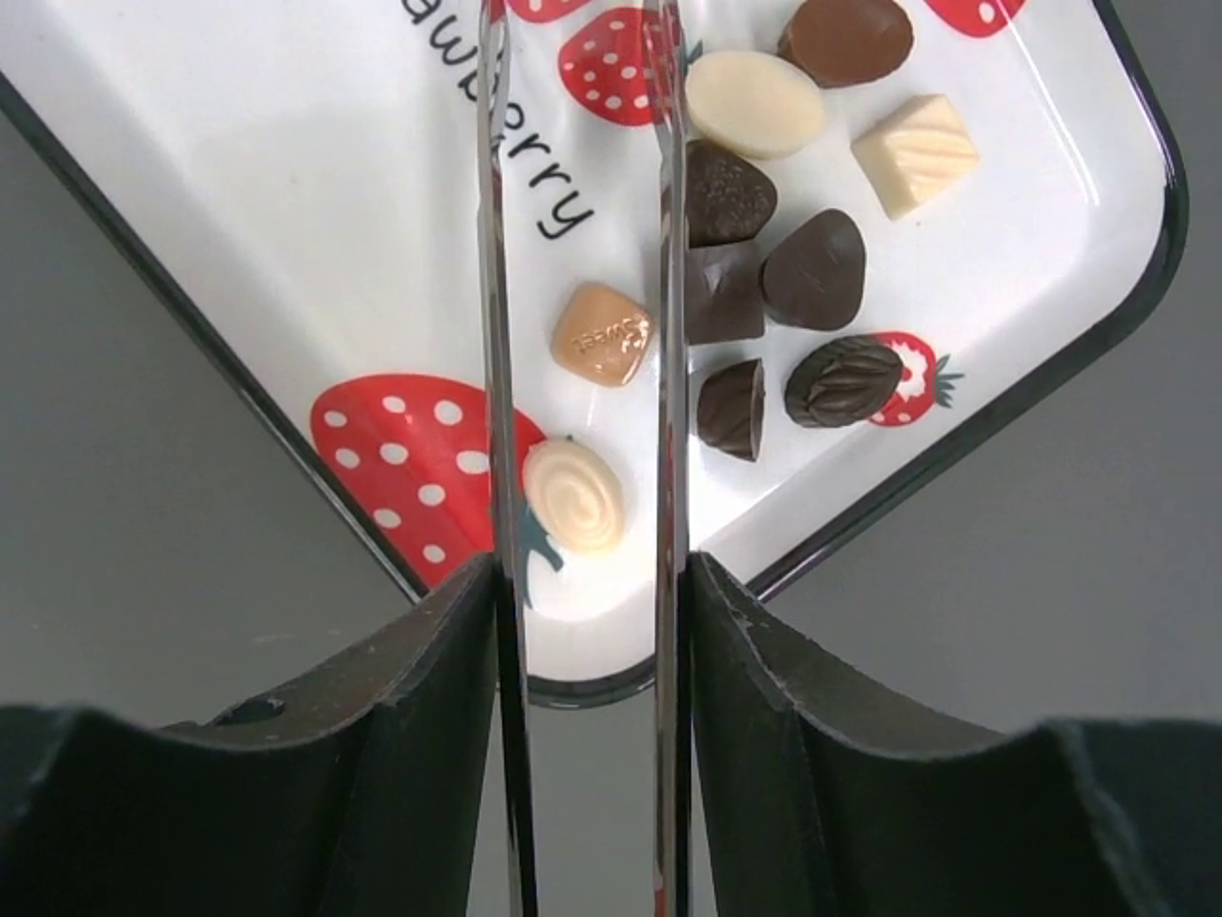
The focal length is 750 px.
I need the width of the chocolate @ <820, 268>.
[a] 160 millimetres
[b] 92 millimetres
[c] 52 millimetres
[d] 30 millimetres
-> d
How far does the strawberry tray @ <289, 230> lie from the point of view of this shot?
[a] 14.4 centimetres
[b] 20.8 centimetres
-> b
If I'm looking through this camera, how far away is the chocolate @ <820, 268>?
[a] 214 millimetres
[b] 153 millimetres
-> a
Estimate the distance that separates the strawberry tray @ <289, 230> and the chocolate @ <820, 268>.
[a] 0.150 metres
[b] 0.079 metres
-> a
